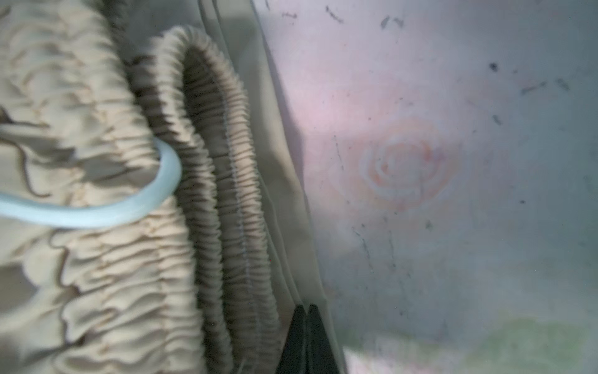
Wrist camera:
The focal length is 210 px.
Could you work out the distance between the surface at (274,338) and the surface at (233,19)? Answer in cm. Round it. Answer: 13 cm
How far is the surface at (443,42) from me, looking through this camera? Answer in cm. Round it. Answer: 9 cm
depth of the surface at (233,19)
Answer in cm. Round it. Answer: 10 cm
